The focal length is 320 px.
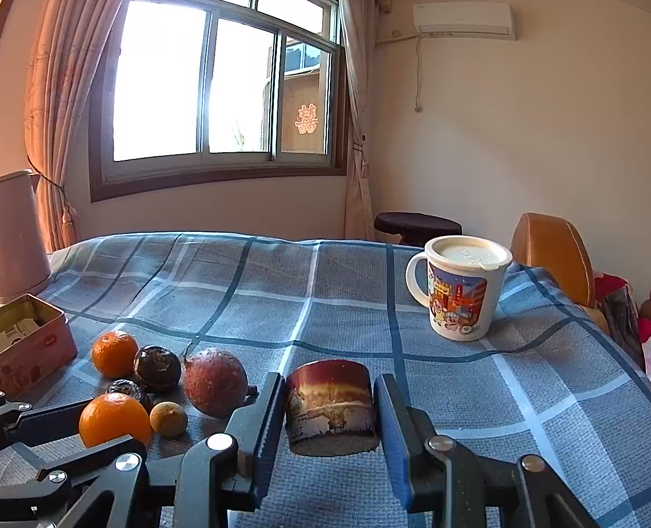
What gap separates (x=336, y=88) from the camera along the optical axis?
2.136m

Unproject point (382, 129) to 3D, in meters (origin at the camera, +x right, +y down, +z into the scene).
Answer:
(0.464, -1.135, 2.447)

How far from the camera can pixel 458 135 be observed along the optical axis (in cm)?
210.0

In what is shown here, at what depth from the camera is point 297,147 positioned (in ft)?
6.978

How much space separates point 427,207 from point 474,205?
1.265ft

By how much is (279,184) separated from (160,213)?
79.0 cm

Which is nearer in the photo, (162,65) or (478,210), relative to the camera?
(162,65)

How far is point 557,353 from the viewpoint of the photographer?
0.751 ft

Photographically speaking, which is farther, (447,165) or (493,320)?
(447,165)

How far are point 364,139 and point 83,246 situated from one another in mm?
2249

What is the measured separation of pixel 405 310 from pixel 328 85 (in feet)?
7.338

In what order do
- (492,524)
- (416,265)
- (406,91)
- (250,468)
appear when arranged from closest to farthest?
(250,468) → (492,524) → (416,265) → (406,91)

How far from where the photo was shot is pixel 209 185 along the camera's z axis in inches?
58.25

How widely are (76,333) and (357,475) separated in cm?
35.2

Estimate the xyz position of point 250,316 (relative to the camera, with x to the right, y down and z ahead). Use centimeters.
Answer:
(-8.6, 5.9, 35.3)

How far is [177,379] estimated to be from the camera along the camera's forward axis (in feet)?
0.741

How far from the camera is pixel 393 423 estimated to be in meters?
0.085

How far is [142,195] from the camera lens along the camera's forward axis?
1200mm

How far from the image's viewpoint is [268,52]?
65.24 inches

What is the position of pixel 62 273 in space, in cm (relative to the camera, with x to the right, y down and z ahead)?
(-50.0, 0.0, 44.8)

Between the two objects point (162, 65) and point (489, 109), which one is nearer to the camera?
point (162, 65)

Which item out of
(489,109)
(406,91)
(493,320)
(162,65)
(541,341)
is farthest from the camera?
(406,91)

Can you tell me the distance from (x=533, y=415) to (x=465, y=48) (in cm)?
261.8
